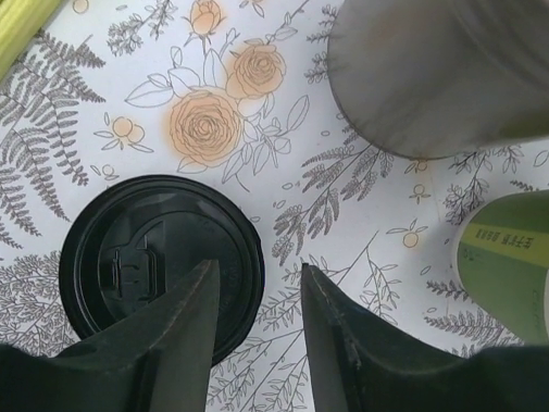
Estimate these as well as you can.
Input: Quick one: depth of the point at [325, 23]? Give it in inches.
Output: 9.0 in
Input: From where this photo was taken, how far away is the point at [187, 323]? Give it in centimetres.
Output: 9.2 cm
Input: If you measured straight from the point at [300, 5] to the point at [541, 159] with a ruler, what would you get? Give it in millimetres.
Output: 155 mm
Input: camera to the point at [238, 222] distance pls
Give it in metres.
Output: 0.196 m
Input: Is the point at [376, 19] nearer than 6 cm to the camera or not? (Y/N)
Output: N
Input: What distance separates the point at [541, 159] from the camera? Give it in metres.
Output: 0.235 m
